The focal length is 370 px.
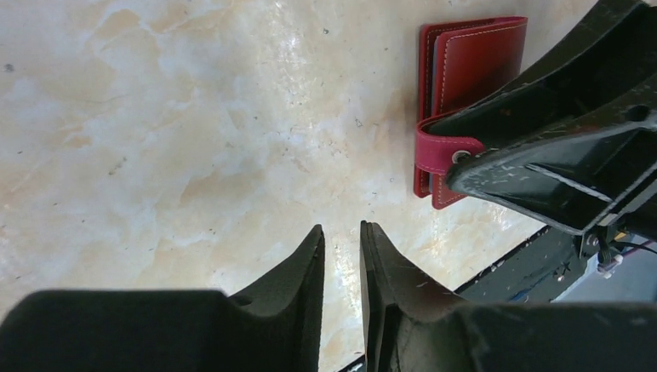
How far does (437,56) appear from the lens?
0.19 meters

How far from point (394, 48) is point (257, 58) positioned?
0.07m

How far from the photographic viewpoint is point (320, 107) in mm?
183

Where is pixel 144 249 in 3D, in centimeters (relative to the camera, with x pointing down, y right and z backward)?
(2.8, -8.2, -16.7)

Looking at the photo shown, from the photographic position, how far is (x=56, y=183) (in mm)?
142

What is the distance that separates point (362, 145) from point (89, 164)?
0.13 metres

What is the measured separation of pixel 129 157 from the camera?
0.15 metres

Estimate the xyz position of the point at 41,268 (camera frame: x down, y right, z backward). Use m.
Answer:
(0.033, -0.113, -0.150)

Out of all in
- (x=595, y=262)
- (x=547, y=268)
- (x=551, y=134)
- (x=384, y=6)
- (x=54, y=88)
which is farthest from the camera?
(x=595, y=262)

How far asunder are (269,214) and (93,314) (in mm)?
157

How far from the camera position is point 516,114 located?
19.7 cm

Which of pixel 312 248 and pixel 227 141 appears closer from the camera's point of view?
pixel 312 248

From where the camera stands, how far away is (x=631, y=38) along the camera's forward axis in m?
0.17

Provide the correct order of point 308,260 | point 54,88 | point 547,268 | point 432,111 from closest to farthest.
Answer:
point 308,260 → point 54,88 → point 432,111 → point 547,268

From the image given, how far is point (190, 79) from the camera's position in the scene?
0.15m

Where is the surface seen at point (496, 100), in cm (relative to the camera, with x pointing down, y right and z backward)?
(-4.5, 8.9, -18.9)

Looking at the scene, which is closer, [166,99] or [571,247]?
[166,99]

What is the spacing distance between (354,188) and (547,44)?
0.18 meters

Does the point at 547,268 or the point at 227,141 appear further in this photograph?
the point at 547,268

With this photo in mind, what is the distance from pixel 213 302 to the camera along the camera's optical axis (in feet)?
0.13

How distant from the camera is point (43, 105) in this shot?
0.430 ft

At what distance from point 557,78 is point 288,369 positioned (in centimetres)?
19.5

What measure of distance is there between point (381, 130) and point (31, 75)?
0.498 feet
